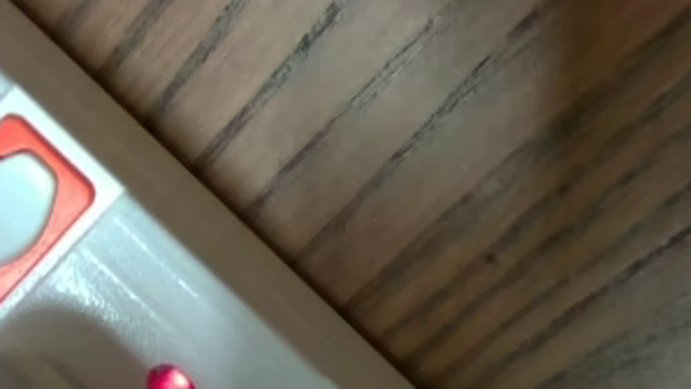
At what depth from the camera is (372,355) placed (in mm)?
108

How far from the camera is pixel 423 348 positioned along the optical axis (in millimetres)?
110

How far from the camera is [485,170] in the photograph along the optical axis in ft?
0.34

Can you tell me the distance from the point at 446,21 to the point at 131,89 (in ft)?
0.15

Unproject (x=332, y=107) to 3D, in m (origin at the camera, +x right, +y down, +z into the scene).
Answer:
(-0.002, -0.012, 0.104)

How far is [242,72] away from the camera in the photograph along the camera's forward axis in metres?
0.10

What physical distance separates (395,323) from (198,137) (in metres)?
0.04

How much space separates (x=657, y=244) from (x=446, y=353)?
0.03 meters

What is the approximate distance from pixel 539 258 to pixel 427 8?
0.119 ft

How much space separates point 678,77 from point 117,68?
74mm

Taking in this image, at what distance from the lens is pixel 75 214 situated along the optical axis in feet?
0.30

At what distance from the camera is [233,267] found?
3.86 inches

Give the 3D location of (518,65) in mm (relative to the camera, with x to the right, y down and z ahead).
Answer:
(22, -16, 98)

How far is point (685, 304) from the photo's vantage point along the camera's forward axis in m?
0.10

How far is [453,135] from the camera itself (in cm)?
10.2

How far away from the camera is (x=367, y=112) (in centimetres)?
10.3

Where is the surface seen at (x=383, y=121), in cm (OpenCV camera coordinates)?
(0.5, -1.0, 10.3)

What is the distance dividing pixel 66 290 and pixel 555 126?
0.07m
